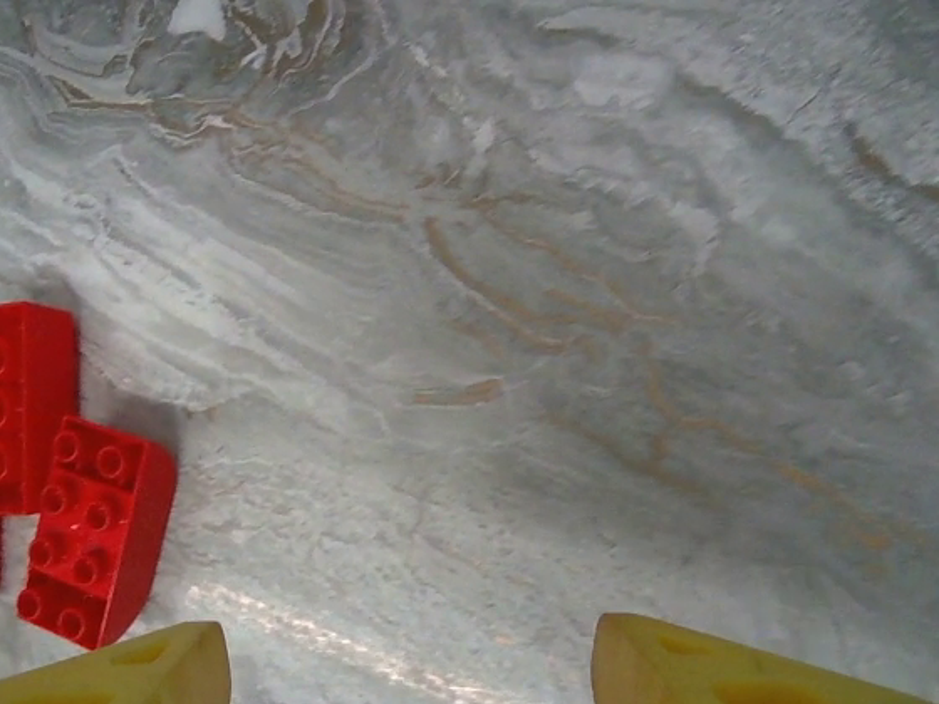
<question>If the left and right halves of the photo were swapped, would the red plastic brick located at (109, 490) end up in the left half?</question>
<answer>no</answer>
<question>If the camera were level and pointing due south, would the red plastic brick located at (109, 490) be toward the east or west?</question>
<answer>east</answer>
